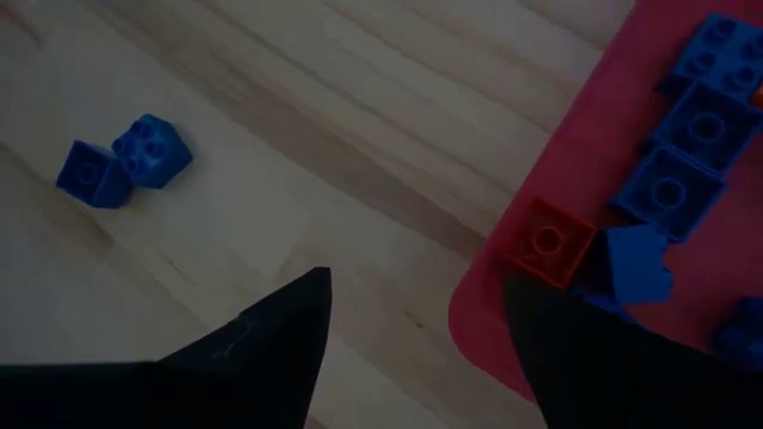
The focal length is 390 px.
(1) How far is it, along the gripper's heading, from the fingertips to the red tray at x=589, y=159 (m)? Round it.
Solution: Measured along the approach axis, the fingertips are short of the red tray at x=589, y=159 by 0.10 meters.
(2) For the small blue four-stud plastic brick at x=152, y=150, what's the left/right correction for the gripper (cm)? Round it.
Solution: The sideways correction needed to align the end effector with the small blue four-stud plastic brick at x=152, y=150 is 15 centimeters to the left.
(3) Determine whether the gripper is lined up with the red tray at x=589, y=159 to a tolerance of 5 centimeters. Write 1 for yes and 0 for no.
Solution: 0
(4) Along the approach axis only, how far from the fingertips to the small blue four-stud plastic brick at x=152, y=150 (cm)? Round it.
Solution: The along-axis distance from the fingertips to the small blue four-stud plastic brick at x=152, y=150 works out to 13 centimeters.
